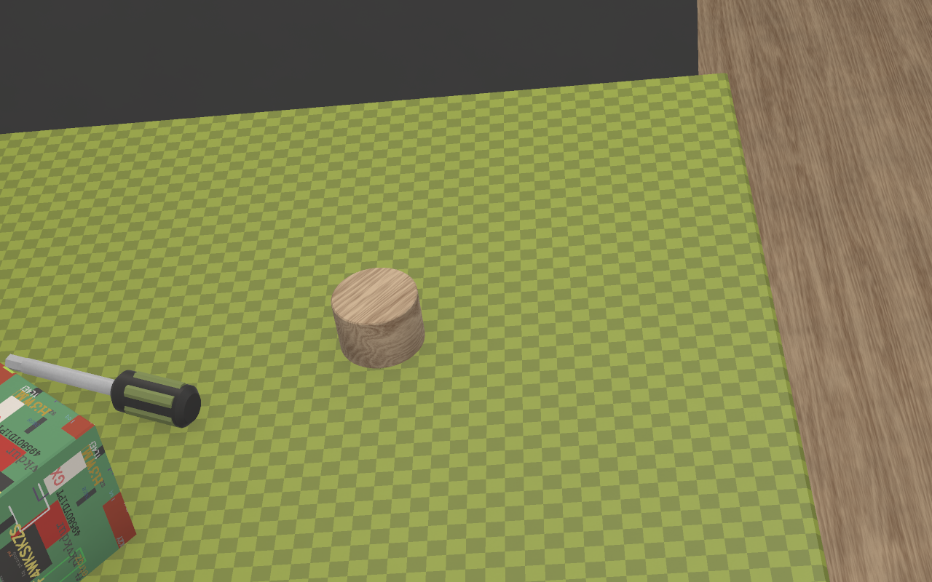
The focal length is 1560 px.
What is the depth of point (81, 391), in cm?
74.6
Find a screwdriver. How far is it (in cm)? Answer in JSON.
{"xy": [125, 391], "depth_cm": 71.4}
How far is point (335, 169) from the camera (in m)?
0.861
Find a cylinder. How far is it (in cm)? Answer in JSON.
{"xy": [378, 317], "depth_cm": 71.9}
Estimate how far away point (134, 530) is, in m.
0.669
